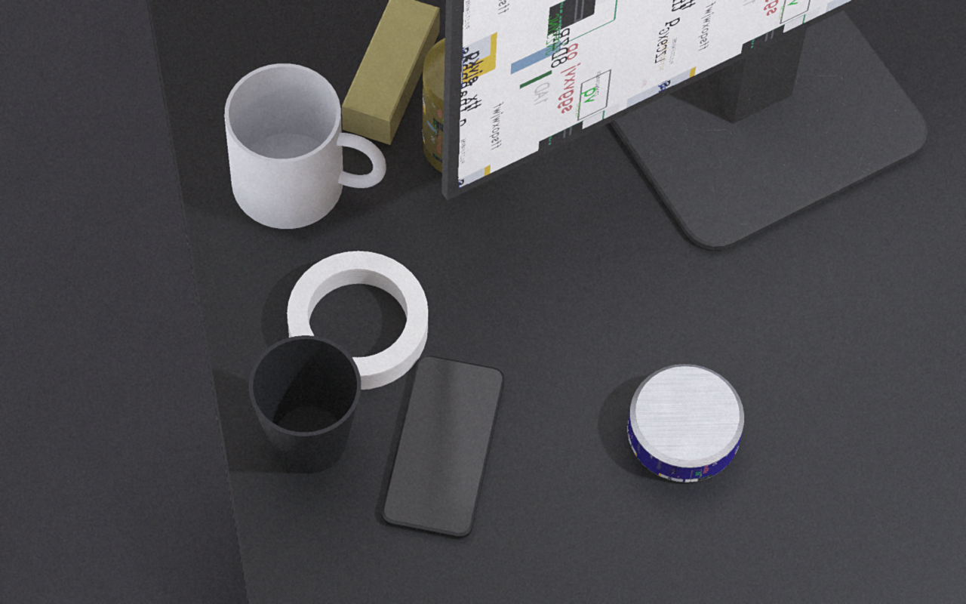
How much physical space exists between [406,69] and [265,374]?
0.998 ft

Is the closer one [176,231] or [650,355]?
[650,355]

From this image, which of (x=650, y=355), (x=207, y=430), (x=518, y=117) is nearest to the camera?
(x=518, y=117)

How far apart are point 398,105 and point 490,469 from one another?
0.307m

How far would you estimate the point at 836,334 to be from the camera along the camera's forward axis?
2202 millimetres

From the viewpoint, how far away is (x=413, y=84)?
2.286m

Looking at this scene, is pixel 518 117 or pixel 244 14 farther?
pixel 244 14

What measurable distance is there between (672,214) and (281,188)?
309 millimetres

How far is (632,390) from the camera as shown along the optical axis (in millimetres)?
2176

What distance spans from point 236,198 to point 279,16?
17.5 cm

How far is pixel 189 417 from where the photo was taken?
293.0 centimetres

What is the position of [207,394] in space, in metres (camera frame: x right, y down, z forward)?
(-0.283, 0.095, 2.942)

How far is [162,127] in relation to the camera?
3090 millimetres

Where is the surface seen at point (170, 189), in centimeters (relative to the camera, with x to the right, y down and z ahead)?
(-33.2, -11.9, 305.4)

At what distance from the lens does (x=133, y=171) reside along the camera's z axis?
120.59 inches

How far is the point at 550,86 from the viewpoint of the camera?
2040 mm

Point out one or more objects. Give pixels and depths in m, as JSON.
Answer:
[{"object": "mug", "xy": [290, 129], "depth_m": 2.265}]

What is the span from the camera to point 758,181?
225.3 centimetres
